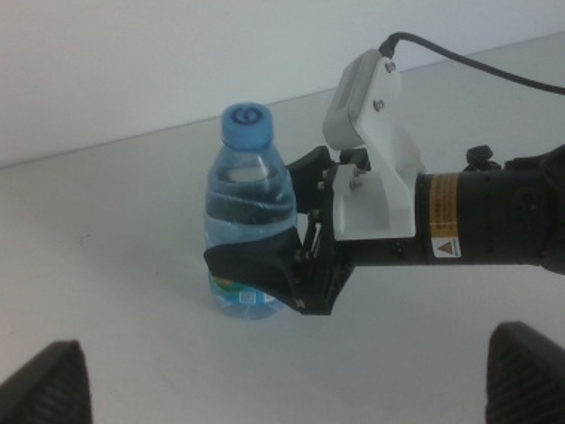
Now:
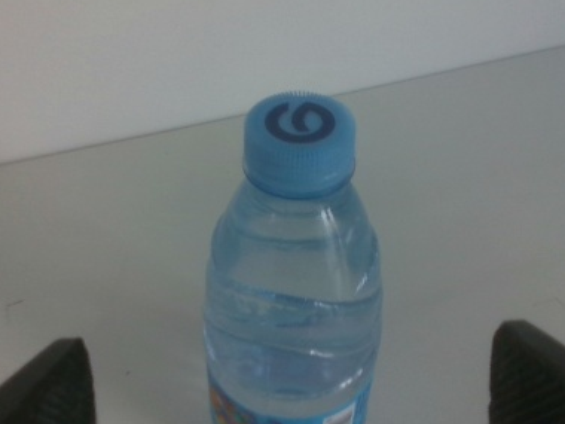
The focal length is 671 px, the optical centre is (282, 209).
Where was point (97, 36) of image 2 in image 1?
[122, 59]
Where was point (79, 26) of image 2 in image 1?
[111, 53]
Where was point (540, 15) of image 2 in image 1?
[430, 22]
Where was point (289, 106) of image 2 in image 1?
[242, 109]
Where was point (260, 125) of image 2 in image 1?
[228, 118]
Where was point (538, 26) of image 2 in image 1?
[430, 29]
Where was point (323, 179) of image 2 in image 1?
[258, 141]
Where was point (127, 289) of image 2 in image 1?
[154, 220]
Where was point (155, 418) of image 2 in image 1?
[179, 289]
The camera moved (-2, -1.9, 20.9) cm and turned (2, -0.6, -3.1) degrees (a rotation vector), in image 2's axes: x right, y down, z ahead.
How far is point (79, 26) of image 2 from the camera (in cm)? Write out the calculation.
In image 1: (111, 53)
Lens distortion: small
With the camera's turn undone = (111, 53) rotated by (-2, 0.6, 3.1) degrees = (128, 69)
Disparity in x = 128 − 79 = 49 px
Pixels from centre = 128 − 282 = -154 px
Depth = (focal length × move right − pixels from centre × move ahead) ÷ disparity = (671 × (-2) − (-154) × 20.9) ÷ 49 = (-1342 − (-3218.6)) ÷ 49 = 1876.6 ÷ 49 = 38.3 cm
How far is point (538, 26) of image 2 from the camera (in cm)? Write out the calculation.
In image 1: (430, 29)
Lens distortion: small
With the camera's turn undone = (430, 29) rotated by (-2, 0.6, 3.1) degrees = (445, 62)
Disparity in x = 445 − 538 = -93 px
Pixels from centre = 445 − 282 = 163 px
Depth = (focal length × move right − pixels from centre × move ahead) ÷ disparity = (671 × (-2) − 163 × 20.9) ÷ (-93) = (-1342 − 3406.7) ÷ (-93) = -4748.7 ÷ (-93) = 51.1 cm
